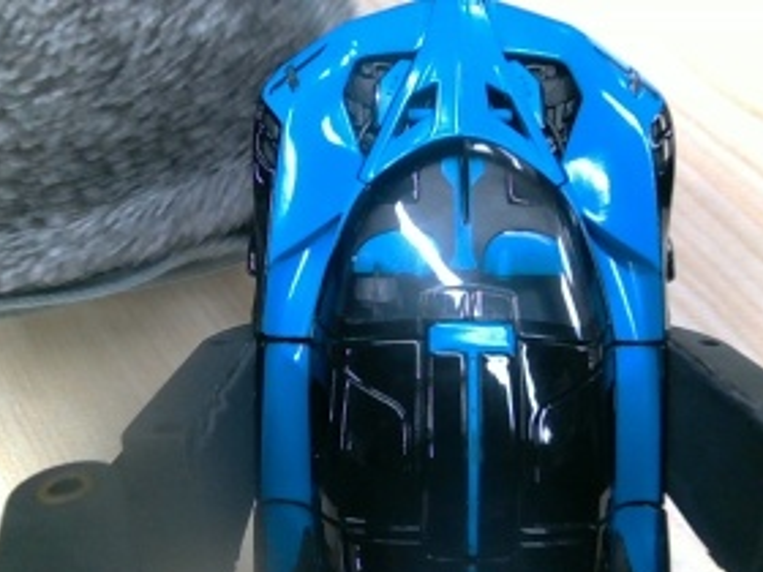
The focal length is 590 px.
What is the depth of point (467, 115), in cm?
8.3
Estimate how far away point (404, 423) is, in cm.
7.4
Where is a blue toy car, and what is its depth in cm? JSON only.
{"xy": [461, 251], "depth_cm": 7.8}
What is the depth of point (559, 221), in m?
0.08
